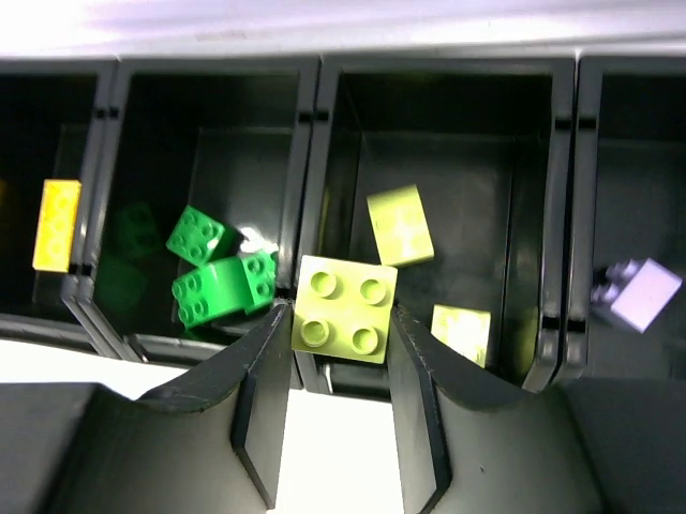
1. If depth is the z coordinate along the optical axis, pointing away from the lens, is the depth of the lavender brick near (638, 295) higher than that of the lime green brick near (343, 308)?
yes
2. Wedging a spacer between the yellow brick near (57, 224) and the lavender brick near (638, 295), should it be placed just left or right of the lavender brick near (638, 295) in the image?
left
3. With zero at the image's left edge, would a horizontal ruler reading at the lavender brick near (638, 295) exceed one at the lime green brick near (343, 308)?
yes
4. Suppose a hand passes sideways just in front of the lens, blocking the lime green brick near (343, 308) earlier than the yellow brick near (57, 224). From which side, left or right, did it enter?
right
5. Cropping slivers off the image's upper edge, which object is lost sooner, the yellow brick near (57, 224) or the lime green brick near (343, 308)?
the yellow brick
